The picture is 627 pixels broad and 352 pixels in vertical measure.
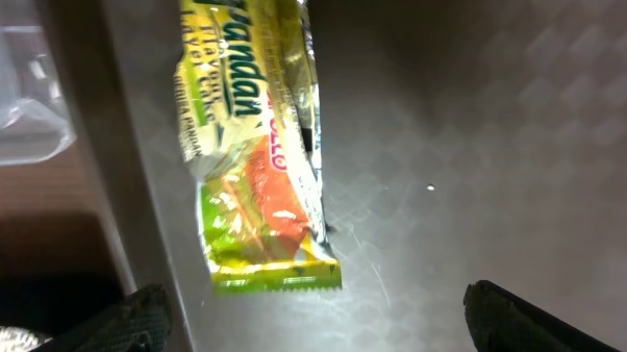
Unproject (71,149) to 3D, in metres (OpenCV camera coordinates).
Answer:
(-0.100, -0.011, 0.140)

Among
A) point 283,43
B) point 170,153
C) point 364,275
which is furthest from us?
point 364,275

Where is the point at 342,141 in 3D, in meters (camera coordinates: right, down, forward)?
(0.012, -0.014, 0.142)

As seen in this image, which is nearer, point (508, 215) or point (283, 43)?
point (283, 43)

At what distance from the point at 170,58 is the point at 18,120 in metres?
0.07

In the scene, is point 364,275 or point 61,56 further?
point 364,275

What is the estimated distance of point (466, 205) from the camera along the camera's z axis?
15.5 centimetres

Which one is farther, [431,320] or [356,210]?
[431,320]

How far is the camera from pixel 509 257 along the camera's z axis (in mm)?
166

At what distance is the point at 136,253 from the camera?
155mm

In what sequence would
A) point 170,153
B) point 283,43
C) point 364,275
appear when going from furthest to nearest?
point 364,275 > point 170,153 > point 283,43

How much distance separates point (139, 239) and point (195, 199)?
0.03m

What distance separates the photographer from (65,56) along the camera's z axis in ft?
0.40

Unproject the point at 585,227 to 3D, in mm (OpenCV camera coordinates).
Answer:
(133, 25, 162)

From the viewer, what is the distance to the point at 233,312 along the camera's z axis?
0.17 metres

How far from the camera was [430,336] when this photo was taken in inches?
7.16

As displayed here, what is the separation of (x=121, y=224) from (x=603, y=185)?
0.727ft

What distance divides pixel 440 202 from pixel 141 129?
0.13 m

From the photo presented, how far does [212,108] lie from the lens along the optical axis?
12.6cm

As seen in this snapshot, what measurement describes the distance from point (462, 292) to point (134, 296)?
0.15 meters

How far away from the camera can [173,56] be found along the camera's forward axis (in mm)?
127

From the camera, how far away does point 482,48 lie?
0.432ft

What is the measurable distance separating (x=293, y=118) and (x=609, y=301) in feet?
0.65
